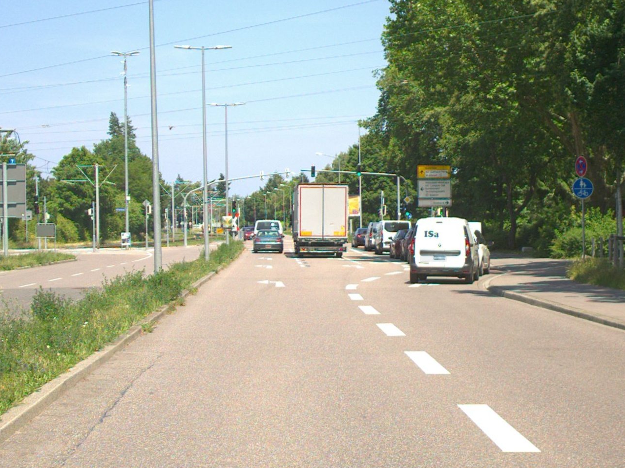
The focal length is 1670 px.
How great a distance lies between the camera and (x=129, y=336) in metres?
21.4

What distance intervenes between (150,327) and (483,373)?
751cm

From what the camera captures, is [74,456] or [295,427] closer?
[74,456]

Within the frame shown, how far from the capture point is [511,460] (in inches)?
440

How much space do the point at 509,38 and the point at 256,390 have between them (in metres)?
57.3

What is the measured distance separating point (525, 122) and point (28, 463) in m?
62.7

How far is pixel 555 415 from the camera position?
45.9 feet

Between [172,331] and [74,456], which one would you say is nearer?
[74,456]

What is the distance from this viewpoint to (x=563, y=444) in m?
12.0

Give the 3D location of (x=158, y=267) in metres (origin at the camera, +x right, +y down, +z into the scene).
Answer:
(-3.36, 0.74, 36.44)

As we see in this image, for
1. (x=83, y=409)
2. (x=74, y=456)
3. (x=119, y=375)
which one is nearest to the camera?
(x=74, y=456)

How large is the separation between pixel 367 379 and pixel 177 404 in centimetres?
300

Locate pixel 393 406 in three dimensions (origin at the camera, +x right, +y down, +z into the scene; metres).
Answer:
(0.70, 1.48, 14.45)

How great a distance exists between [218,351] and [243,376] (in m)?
3.26

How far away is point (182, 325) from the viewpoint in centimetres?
2580

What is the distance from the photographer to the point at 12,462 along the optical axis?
10757 millimetres

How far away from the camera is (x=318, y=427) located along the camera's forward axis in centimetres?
1281

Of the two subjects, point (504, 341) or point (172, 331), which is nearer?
point (504, 341)

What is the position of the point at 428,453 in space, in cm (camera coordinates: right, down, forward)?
(79, 149, 1140)

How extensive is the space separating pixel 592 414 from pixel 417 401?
161cm

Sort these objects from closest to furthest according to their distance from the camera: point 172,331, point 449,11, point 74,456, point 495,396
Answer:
point 74,456 < point 495,396 < point 172,331 < point 449,11

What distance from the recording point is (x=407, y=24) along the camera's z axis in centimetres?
7835

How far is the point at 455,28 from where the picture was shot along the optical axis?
71.1 meters
